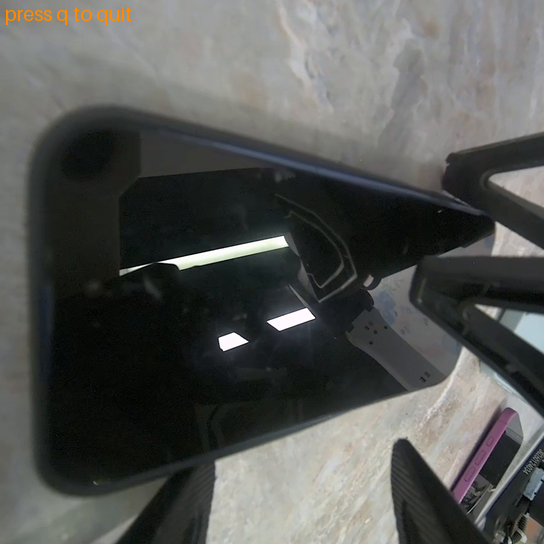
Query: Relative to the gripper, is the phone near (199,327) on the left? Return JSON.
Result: {"answer": true}
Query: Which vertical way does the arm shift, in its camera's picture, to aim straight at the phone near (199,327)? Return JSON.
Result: {"answer": "up"}
